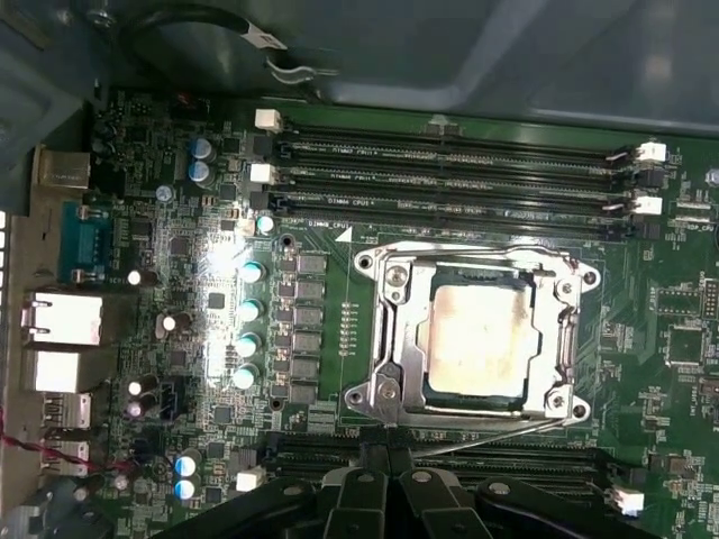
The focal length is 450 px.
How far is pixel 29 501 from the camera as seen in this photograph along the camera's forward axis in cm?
15.6

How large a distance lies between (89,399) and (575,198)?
0.683 feet

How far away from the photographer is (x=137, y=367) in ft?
0.592

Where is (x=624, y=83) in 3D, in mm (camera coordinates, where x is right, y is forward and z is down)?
(90, 150, -65)

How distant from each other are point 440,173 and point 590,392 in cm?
11.3

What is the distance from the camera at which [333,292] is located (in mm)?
183

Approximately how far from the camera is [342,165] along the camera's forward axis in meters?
0.180

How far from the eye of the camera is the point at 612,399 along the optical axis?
189mm

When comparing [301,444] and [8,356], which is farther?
[301,444]

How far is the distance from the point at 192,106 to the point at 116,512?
0.168 meters

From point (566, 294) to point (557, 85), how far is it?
0.081 m

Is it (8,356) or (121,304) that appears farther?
(121,304)

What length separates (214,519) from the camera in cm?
9.2

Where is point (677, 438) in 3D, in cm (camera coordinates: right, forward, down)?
(13.8, 19.1, 7.1)

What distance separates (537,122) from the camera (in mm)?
184

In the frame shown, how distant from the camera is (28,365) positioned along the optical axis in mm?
150

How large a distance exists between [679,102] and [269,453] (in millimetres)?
201

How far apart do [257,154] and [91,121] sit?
0.239 ft

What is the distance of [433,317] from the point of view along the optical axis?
0.585ft

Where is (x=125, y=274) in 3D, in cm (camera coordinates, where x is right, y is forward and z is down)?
(-9.5, 18.0, 0.0)
